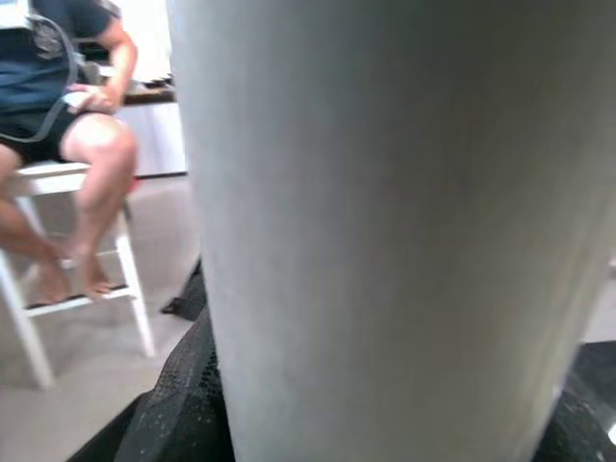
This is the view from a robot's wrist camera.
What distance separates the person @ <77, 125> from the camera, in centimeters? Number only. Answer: 102.4
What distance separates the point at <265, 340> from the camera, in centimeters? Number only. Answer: 6.1
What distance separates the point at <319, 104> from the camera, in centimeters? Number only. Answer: 4.6
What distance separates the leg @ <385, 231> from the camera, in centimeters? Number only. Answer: 5.0
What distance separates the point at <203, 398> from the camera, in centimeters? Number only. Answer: 6.2
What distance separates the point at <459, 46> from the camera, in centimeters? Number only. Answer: 4.2
